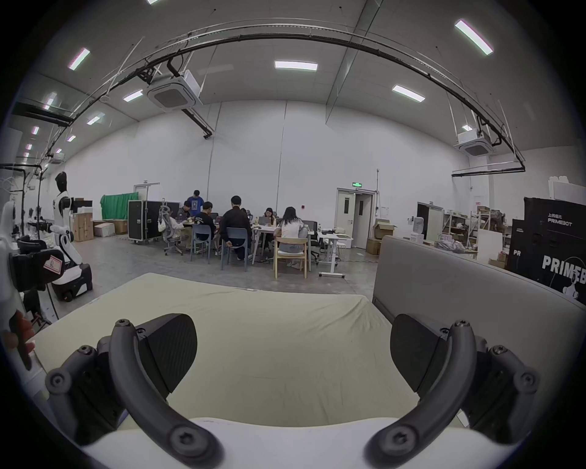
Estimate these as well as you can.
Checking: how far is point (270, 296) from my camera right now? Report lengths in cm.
Maybe 124.2 cm.
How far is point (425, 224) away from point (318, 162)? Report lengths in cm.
About 546.5 cm, straight-line.
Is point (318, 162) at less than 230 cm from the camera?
no
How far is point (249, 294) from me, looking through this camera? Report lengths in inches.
47.9 in, roughly.
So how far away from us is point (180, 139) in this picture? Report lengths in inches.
Approximately 211.9 in.
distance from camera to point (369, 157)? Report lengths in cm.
Roughly 576.0 cm.
